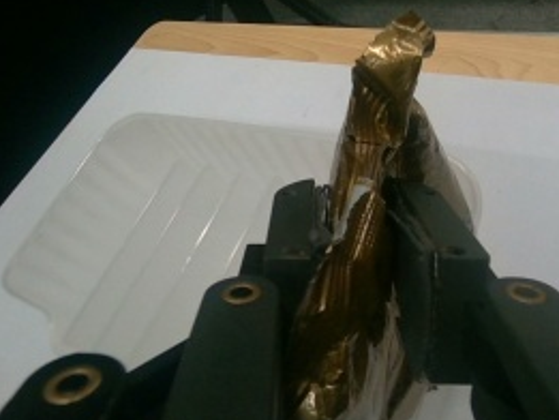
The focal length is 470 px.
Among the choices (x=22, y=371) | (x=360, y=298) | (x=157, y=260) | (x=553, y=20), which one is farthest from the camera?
(x=553, y=20)

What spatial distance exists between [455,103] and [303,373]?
10.71 inches

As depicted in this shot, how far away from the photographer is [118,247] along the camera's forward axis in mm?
303

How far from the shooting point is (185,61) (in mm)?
490

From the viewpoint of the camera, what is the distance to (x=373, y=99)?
8.8cm

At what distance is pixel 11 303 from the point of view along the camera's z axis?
40.5cm

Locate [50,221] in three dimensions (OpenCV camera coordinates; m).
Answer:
(-0.135, 0.007, 0.284)

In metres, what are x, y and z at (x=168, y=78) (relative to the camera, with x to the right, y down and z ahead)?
(-0.115, -0.137, 0.487)

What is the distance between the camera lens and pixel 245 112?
0.404 m

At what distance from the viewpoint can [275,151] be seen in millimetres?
248

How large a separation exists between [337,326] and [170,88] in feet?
1.436

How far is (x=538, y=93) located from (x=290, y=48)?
0.787ft

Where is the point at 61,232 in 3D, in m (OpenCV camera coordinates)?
(-0.131, 0.013, 0.289)

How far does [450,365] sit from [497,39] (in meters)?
0.336

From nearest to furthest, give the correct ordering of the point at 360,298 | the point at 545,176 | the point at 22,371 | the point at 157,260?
the point at 360,298 < the point at 545,176 < the point at 157,260 < the point at 22,371

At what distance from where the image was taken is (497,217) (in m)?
0.250

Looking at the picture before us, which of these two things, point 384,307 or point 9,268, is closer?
point 384,307

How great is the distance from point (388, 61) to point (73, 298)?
0.872 ft

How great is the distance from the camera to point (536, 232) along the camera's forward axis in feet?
0.776

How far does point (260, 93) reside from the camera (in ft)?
1.337

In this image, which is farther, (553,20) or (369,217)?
(553,20)

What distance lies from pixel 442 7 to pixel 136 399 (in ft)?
4.867

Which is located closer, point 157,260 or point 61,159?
point 157,260
